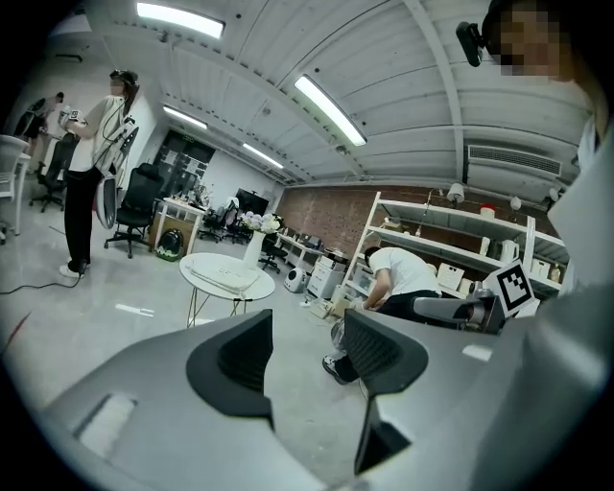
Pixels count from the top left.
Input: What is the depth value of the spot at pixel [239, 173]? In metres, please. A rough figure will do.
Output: 4.40 metres.
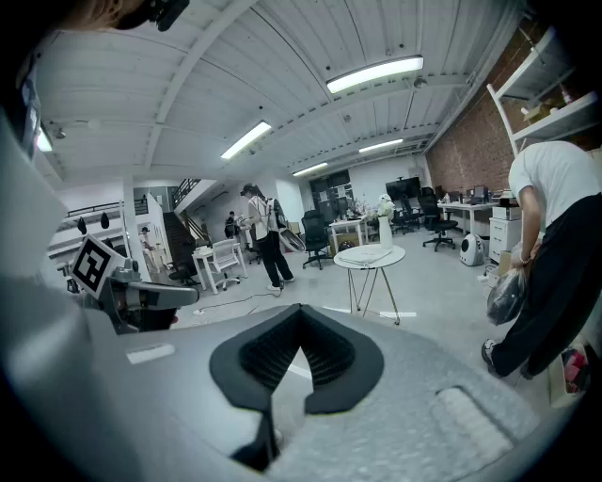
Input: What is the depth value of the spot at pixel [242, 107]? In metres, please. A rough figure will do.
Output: 1.67 metres.
